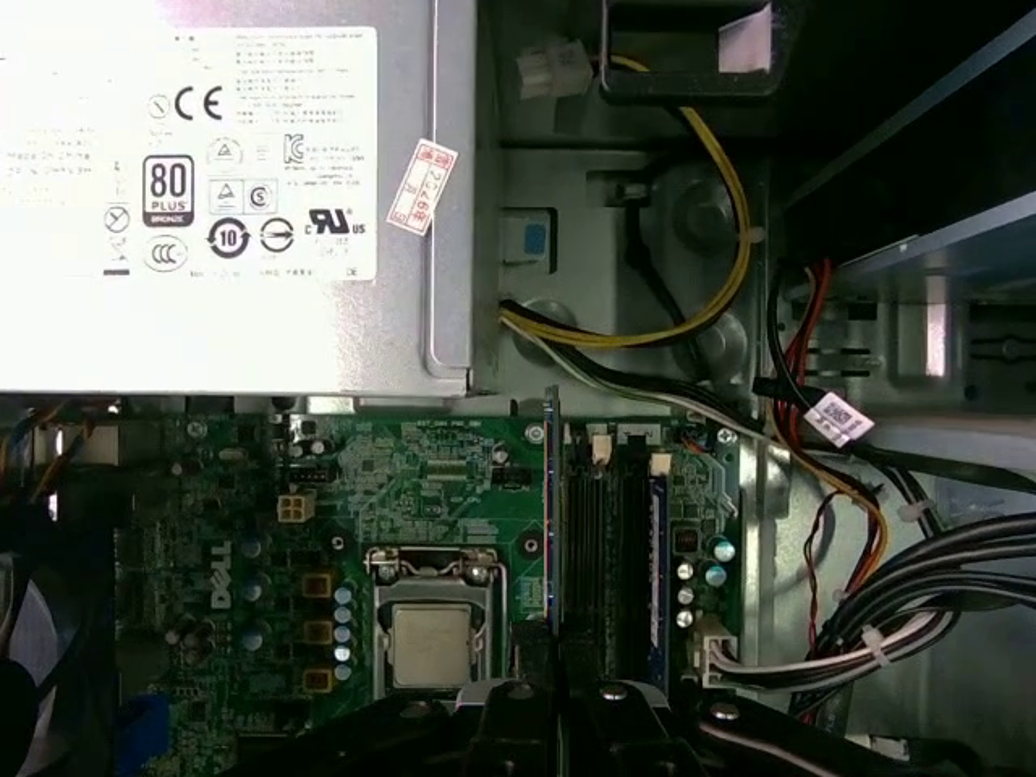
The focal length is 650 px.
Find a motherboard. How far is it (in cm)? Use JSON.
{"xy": [318, 565], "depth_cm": 24.7}
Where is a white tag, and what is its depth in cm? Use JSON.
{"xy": [832, 416], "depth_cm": 16.8}
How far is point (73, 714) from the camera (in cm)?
19.4
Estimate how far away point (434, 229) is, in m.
0.106
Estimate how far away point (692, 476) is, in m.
0.247
